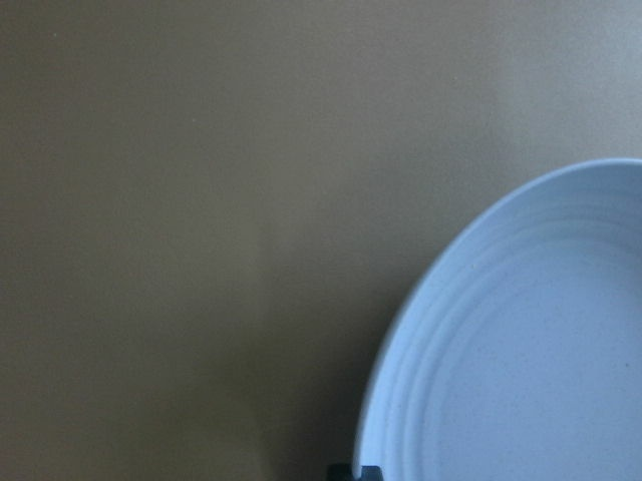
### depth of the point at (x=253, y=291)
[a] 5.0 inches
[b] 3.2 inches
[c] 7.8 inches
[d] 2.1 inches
c

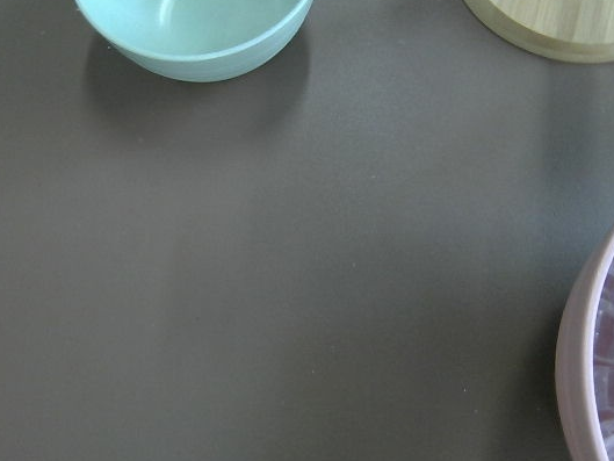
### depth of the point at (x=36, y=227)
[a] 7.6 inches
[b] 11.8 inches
b

